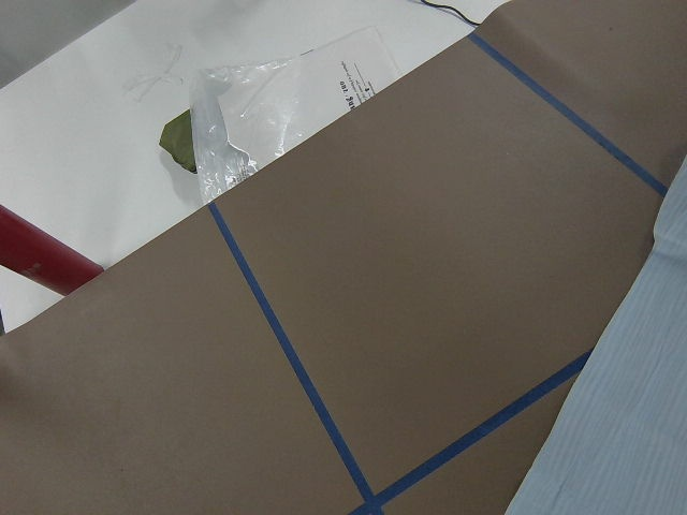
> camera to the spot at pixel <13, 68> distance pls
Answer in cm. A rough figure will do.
108
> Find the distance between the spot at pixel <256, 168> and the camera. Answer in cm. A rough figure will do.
73
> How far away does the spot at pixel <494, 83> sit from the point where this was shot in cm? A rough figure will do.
60
